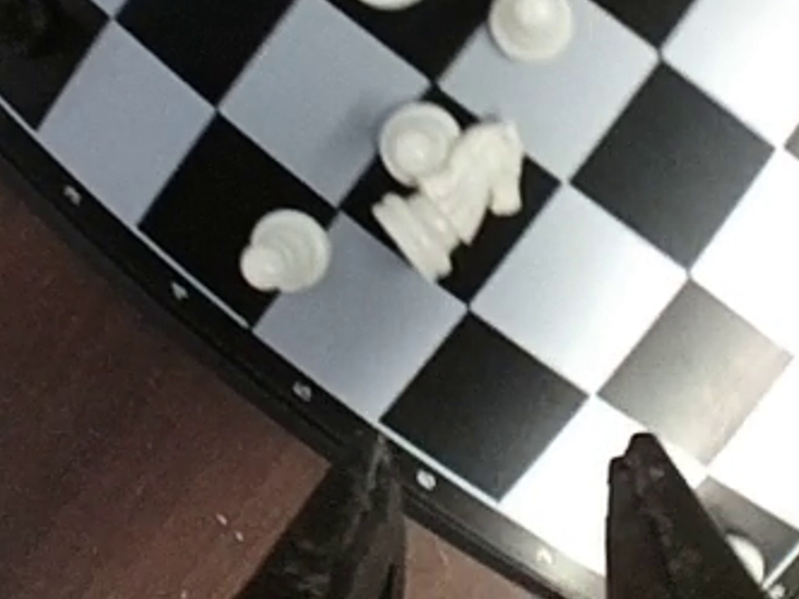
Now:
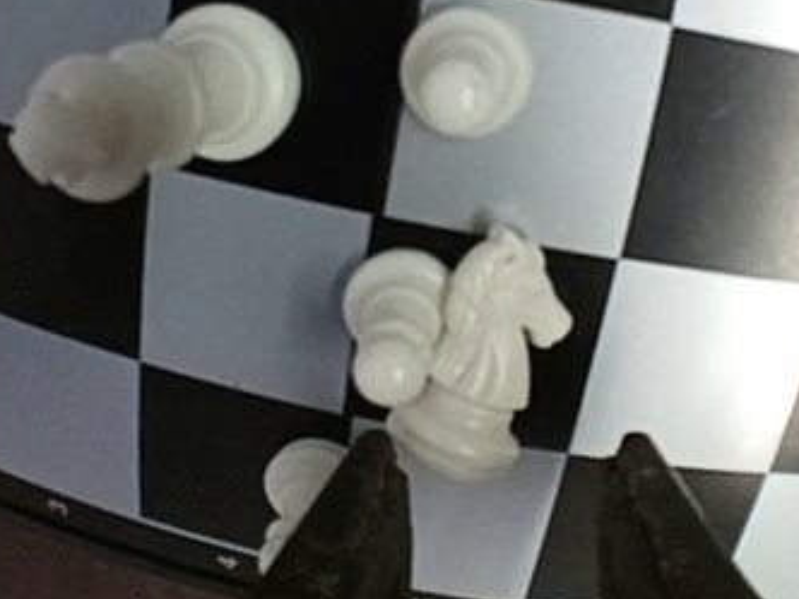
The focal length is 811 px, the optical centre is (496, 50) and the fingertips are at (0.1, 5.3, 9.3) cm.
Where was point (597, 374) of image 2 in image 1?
[512, 259]
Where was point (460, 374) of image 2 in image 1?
[441, 195]
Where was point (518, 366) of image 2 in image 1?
[475, 213]
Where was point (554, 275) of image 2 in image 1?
[522, 168]
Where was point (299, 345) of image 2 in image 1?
[335, 145]
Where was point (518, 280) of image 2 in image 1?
[504, 155]
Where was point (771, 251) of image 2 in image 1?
[660, 226]
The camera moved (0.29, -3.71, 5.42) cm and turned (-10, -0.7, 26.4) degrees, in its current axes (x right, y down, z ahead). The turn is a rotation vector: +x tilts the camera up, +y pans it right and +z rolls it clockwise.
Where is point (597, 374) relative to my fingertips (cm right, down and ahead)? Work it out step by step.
Match in image 1: (512, 259)
Lens distortion: large, but it has little effect on this depth
Corrected for the turn = (512, 259) rotated by (10, 0.7, -26.4) degrees = (578, 88)
Parallax in y = 88 - 374 = -286 px
Pixels from centre = 88 - 50 = 38 px
Depth = (focal length * move down - pixels from centre * move ahead) / parallax = (811 * (-3.71) - 38 * 5.42) / (-286) = (-3008.81 - 205.96) / (-286) = -3214.77 / (-286) = 11.2 cm
Right of the camera ≈ 1.5 cm
Down from the camera ≈ 4.8 cm
Offset = (right, down, depth) - fingertips = (1.5, 4.8, 11.2) - (0.1, 5.3, 9.3) = (1.4, -0.5, 1.9) cm
Between the fingers? no
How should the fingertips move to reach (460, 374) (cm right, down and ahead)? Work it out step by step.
Match in image 1: (441, 195)
Lens distortion: large, but it has little effect on this depth
Corrected for the turn = (441, 195) rotated by (10, 0.7, -26.4) degrees = (489, 64)
Parallax in y = 64 - 374 = -310 px
Pixels from centre = 64 - 50 = 14 px
Depth = (focal length * move down - pixels from centre * move ahead) / parallax = (811 * (-3.71) - 14 * 5.42) / (-310) = (-3008.81 - 75.88) / (-310) = -3084.69 / (-310) = 10.0 cm
Right of the camera ≈ -0.5 cm
Down from the camera ≈ 4.2 cm
Offset = (right, down, depth) - fingertips = (-0.5, 4.2, 10.0) - (0.1, 5.3, 9.3) = (-0.6, -1.1, 0.7) cm
Between the fingers? maybe
